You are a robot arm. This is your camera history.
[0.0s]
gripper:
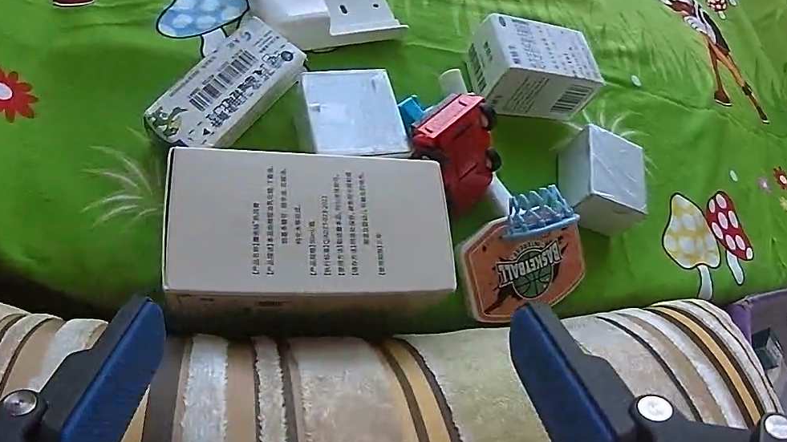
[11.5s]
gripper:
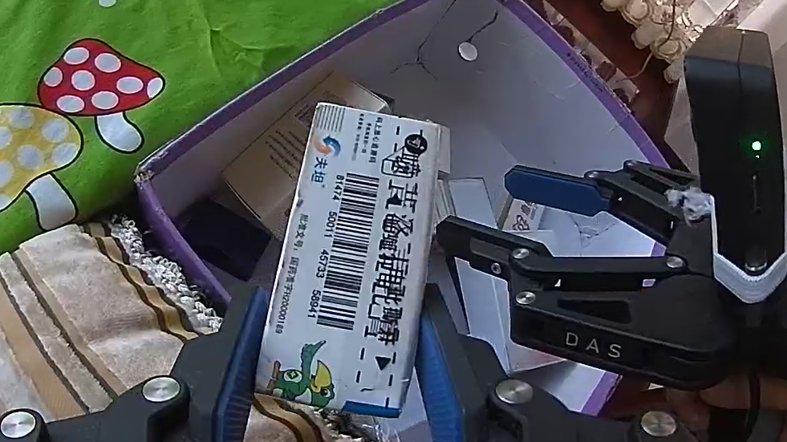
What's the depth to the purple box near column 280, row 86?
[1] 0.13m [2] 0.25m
2
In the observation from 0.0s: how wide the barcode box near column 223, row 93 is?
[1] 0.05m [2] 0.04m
2
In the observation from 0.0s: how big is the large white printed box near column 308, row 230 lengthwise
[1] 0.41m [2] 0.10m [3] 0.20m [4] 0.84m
2
